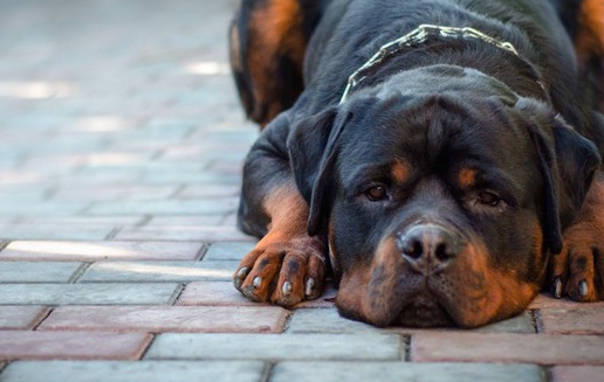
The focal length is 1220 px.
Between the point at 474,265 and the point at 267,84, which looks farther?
the point at 267,84

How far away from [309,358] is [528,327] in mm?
645

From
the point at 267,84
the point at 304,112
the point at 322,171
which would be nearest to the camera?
the point at 322,171

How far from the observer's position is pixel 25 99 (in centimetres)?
779

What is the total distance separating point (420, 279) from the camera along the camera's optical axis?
3.22 m

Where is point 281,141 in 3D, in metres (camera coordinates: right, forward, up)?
(-0.08, 4.54, 0.18)

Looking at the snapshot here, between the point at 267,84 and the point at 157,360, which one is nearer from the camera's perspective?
the point at 157,360

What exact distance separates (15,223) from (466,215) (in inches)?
83.7

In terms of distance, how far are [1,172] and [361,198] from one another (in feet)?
9.89

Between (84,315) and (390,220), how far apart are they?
0.91 m

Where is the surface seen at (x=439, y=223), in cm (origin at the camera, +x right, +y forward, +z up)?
(37, 328, -9)

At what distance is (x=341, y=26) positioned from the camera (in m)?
4.89

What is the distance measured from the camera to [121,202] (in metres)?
5.20

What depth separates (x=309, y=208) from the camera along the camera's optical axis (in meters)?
3.83

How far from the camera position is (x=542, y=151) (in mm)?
3561

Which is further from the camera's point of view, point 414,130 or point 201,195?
point 201,195

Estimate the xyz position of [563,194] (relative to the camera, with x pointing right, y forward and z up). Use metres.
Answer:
(0.77, 3.58, -0.01)

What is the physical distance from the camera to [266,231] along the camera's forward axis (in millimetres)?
4238

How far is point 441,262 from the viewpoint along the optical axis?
320 centimetres

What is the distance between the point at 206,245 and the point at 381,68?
875 mm

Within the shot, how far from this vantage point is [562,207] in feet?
11.7

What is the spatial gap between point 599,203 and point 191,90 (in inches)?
166

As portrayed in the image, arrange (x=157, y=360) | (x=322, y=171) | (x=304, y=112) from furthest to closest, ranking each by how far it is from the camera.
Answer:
(x=304, y=112) > (x=322, y=171) > (x=157, y=360)
